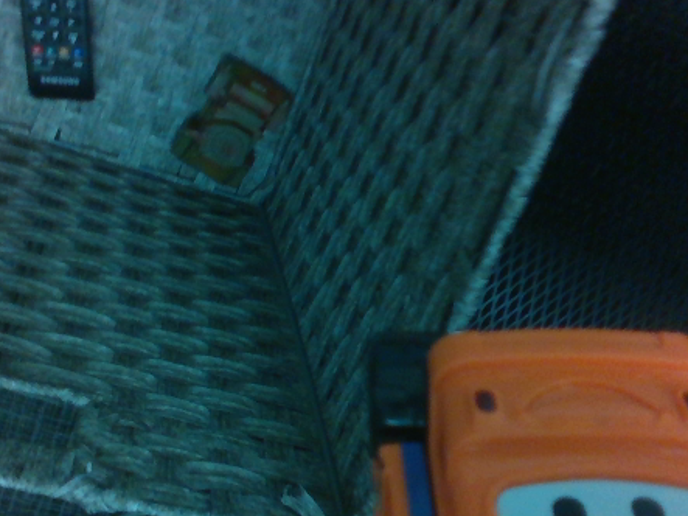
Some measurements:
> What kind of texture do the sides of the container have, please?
A woven, wicker-like texture
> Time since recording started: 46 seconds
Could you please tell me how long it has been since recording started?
It has been 46 seconds since recording started.
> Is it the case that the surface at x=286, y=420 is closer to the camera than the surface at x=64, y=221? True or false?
True.
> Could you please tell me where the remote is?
Inside the basket
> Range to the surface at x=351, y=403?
I'd estimate 48.5 cm.
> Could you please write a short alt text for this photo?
A dim, close view of a basket with a black remote inside and an orange toy-like object in the foreground.
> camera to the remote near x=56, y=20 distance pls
Around 64.1 cm.
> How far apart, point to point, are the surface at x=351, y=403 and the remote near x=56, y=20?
I'd say 34.6 cm.
